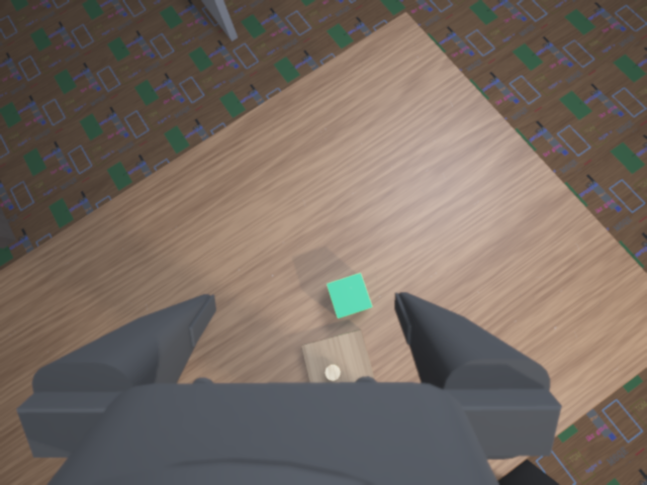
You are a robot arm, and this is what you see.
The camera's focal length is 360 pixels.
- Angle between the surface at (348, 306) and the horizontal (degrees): 0
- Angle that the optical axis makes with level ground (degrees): 77
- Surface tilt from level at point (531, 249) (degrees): 0
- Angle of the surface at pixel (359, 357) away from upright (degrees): 90
